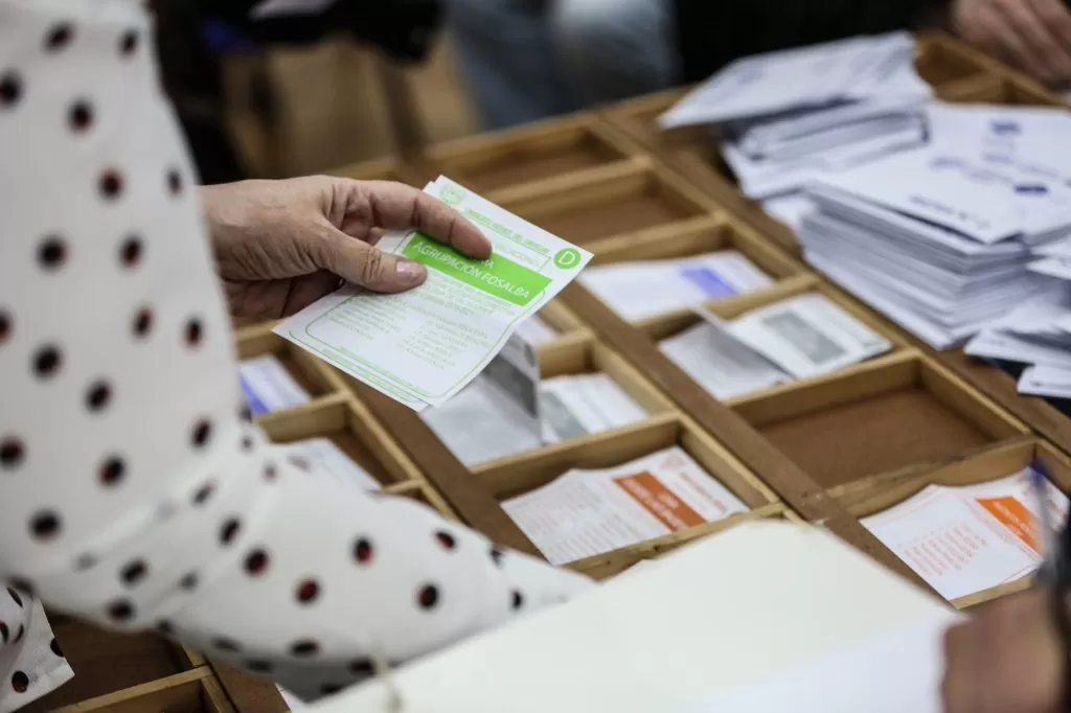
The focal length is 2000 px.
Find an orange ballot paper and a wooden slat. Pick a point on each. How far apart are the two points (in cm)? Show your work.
Orange ballot paper: at (620, 506), depth ≈ 122.2 cm
Wooden slat: at (731, 431), depth ≈ 124.3 cm
Gap in the image plane ≈ 8.4 cm
Depth gap = 124.3 - 122.2 = 2.1 cm
Straight-line distance = sqrt(gap in the image plane^2 + depth gap^2) = sqrt(8.4^2 + 2.1^2) = 8.7 cm
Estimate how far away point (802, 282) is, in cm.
140.0
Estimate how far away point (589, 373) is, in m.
1.360
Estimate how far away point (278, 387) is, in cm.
136.1
